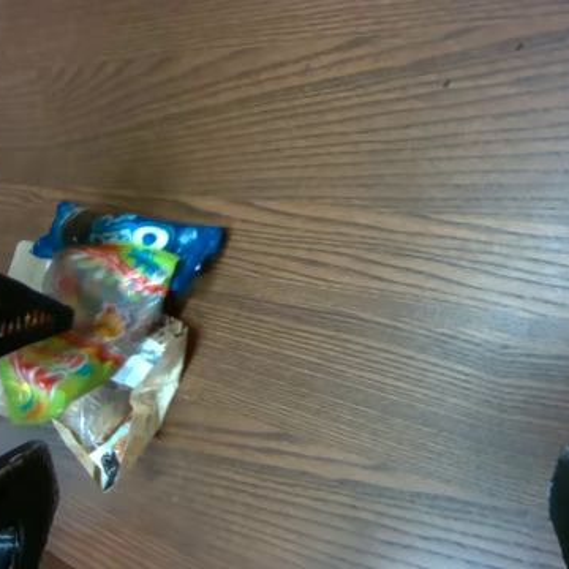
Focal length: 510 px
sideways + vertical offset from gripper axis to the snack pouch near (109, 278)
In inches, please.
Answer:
You'd move 5.6 inches left and 3.3 inches down.
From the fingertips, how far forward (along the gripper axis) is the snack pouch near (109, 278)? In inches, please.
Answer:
About 10.7 inches, forward only.
